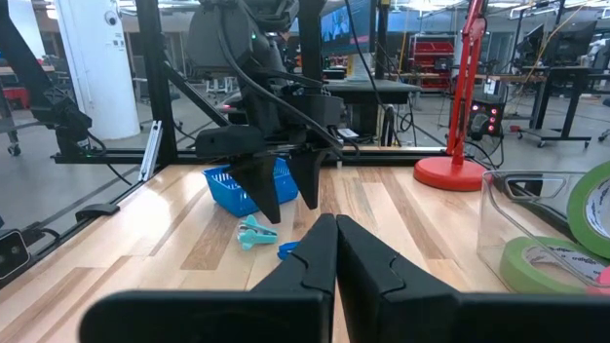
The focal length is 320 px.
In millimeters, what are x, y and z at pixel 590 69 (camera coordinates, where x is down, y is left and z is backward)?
(-1121, -3149, -3444)

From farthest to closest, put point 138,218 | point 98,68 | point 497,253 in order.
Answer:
point 98,68 → point 138,218 → point 497,253

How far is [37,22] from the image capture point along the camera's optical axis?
3436 mm

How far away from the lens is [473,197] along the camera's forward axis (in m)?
0.585

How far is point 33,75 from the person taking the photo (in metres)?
0.699

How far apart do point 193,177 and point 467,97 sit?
580 millimetres

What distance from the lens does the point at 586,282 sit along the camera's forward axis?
0.283 metres

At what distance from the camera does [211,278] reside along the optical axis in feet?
1.220

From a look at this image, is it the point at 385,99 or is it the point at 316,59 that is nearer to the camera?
the point at 316,59

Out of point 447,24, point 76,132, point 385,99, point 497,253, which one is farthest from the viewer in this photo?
point 447,24

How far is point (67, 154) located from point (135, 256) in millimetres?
530

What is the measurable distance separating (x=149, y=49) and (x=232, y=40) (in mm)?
503

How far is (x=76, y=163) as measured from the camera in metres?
0.778

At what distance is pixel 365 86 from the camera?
1.214m

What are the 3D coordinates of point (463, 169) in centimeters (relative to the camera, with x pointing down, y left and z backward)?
(-0.5, -33.0, -65.5)

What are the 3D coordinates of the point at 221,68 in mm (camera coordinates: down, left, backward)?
(-92, 74, -285)

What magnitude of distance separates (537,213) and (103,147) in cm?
93.9

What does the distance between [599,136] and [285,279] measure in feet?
17.244

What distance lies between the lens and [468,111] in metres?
0.622

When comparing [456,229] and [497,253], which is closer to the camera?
[497,253]

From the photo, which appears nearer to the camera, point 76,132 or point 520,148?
point 76,132

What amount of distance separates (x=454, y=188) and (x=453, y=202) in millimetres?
57

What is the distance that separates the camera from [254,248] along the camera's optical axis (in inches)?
16.90
